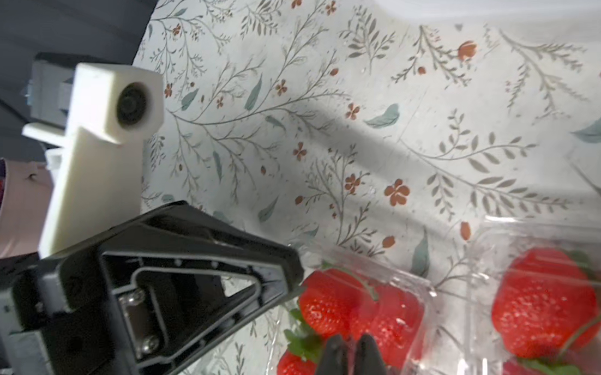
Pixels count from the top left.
[request] Between the point at column 165, row 336 and the strawberries at column 544, row 302, how far is it? Roughly is fine.
[reply] roughly 159mm
[request] Tell me how far into the scene the point at column 256, row 267 sits, measured from the camera. Roughly is fine.
[reply] roughly 168mm
[request] The strawberries at column 544, row 302 — depth? Roughly is fine.
[reply] roughly 139mm
[request] Does the point at column 550, row 269 or the point at column 165, row 336 sit farther from the camera?
[reply] the point at column 165, row 336
[request] Looking at this photo, what's the depth of the point at column 587, row 121? Roughly is fine.
[reply] roughly 162mm
[request] Tell me the distance from the camera to the point at column 566, row 321. Roughly is fine.
[reply] roughly 135mm
[request] Does the point at column 107, row 225 fall at a range of less than 400mm from the camera?
[reply] yes
[request] Give the depth of the point at column 499, row 106 relative to the camera. Roughly is fine.
[reply] roughly 191mm
